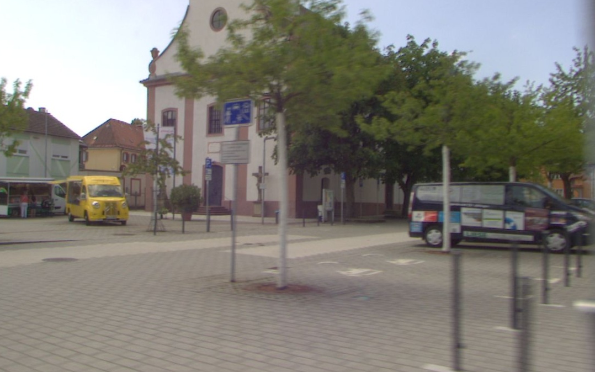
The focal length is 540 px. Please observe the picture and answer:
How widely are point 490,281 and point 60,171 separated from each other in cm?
3790

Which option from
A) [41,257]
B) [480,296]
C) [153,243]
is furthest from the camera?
[153,243]

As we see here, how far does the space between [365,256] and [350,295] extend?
20.8 ft

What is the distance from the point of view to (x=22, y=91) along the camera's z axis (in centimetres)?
1558

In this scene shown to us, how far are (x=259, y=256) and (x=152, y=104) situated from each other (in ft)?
121

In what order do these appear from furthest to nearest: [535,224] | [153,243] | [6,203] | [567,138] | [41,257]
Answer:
[6,203]
[567,138]
[153,243]
[535,224]
[41,257]

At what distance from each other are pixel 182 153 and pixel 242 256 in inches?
1302

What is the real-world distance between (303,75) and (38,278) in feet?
19.3

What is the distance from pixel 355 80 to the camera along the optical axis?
7.95 metres

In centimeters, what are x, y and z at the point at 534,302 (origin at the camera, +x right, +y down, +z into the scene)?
(345, 166, 838)

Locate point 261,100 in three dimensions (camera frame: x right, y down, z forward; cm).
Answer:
(-63, -140, 918)

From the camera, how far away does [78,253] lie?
13.6m

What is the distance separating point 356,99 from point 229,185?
3454 cm

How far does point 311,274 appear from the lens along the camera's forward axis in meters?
11.2

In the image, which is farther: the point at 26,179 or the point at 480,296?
the point at 26,179

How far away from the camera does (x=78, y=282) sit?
360 inches

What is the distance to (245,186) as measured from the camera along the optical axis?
137ft

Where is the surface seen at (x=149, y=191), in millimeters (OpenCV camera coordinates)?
(-13424, 445, 47834)

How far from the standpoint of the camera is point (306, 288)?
30.6ft

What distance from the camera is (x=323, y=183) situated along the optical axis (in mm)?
43628

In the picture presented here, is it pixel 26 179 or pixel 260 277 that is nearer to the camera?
pixel 260 277

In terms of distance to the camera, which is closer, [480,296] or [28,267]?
[480,296]

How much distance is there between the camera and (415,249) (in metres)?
17.8
